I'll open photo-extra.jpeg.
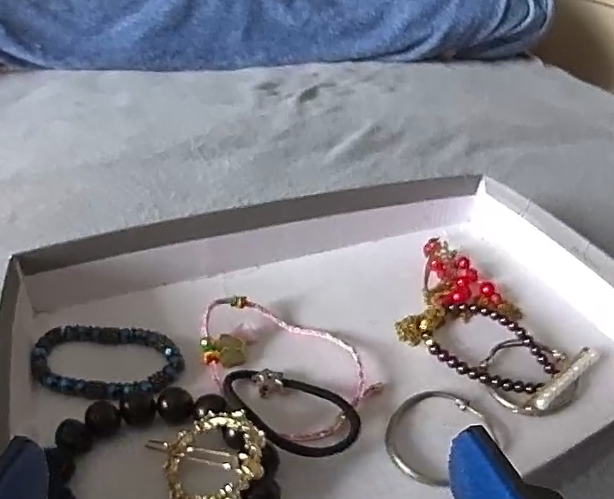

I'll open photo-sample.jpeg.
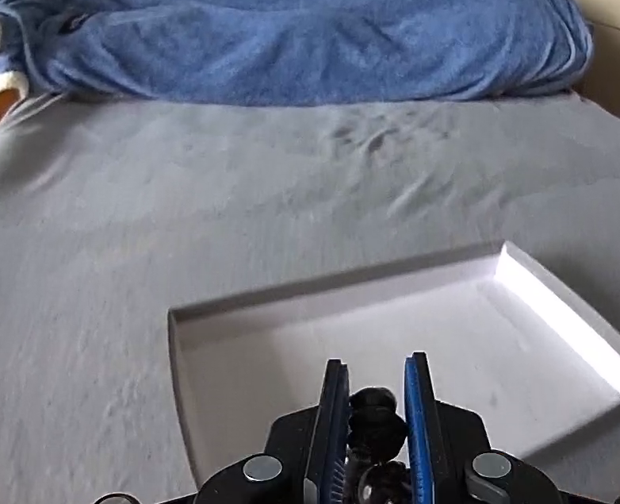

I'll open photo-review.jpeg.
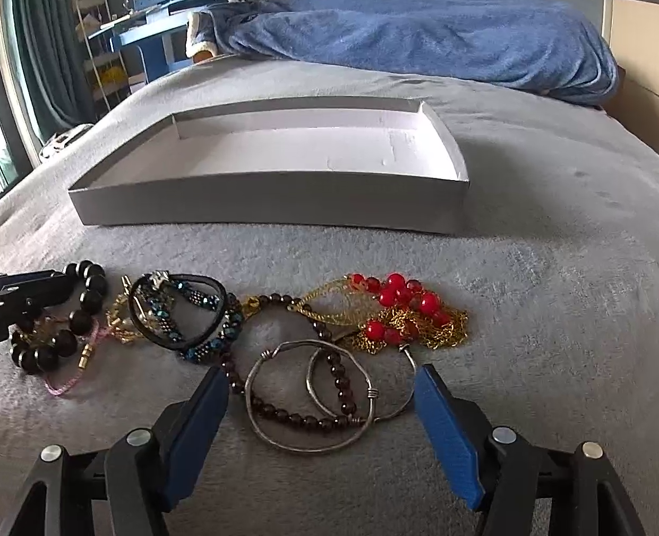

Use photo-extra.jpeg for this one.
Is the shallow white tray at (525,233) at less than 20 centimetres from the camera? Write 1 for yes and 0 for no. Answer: 0
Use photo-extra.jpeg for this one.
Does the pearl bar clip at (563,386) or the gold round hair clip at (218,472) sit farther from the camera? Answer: the pearl bar clip
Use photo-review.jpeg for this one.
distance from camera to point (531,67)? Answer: 65 centimetres
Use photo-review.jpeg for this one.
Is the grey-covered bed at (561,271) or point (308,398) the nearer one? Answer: point (308,398)
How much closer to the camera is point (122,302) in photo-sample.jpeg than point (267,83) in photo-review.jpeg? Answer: 19 centimetres
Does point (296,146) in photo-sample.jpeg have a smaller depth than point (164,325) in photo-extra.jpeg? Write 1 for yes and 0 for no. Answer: 0
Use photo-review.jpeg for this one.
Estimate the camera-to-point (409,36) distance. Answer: 76 centimetres
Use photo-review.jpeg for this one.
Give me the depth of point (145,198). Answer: 19 centimetres
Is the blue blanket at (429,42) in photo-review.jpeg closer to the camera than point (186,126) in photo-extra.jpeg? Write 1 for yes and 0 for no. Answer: 0
